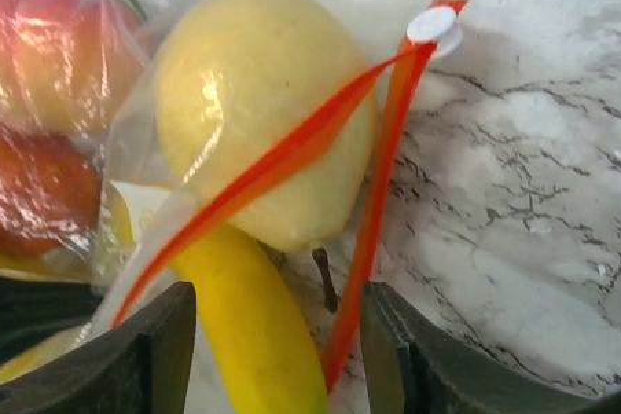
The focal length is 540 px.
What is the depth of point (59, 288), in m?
0.22
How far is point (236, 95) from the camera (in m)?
0.15
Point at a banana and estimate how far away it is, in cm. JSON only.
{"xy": [252, 318], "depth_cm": 18.1}
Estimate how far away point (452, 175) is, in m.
0.19
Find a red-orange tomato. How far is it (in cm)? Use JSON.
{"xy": [11, 193], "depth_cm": 23.9}
